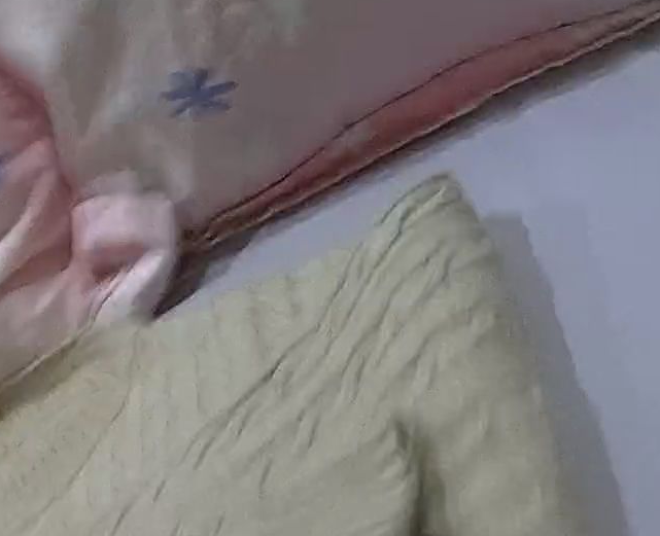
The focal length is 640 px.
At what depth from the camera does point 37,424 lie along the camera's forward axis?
10.97 inches

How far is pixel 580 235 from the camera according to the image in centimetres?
18.8

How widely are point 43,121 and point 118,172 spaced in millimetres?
71

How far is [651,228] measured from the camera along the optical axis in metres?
0.175

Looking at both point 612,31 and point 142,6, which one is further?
point 612,31

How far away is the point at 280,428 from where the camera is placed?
7.58 inches

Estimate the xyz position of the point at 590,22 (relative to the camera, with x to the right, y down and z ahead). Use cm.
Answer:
(10.6, -10.7, 23.4)

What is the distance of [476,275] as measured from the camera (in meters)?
0.174

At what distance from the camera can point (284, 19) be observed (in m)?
0.212

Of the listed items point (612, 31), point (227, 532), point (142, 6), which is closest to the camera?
point (227, 532)

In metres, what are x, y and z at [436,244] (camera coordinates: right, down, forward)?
(0.031, -0.008, 0.187)

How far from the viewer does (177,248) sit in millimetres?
276

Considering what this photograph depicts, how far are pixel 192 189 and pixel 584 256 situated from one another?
160 mm

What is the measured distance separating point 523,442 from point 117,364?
187 mm

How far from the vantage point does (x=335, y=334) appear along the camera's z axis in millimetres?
201

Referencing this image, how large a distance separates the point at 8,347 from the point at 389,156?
0.198 meters

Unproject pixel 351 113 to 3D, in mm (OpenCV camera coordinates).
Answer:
(9, -62, 249)

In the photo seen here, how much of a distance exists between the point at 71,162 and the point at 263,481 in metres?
0.168

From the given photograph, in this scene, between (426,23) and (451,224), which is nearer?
(451,224)

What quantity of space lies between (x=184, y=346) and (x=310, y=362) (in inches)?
2.70

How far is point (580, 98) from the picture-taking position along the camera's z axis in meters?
0.231

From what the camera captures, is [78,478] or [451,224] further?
[78,478]

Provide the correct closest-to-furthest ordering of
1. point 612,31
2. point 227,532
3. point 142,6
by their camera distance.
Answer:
point 227,532
point 142,6
point 612,31
